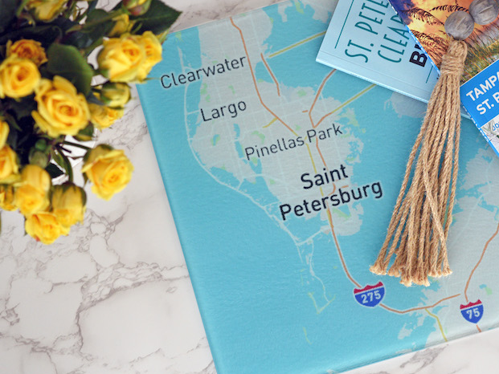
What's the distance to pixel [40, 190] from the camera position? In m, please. 0.462 m
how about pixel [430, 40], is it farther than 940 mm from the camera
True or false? false
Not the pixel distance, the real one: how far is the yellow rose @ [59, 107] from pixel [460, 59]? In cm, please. 38.0 cm
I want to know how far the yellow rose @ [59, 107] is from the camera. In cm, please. 44.9 cm
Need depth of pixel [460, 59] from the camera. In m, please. 0.643 m
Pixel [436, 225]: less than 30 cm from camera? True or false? false
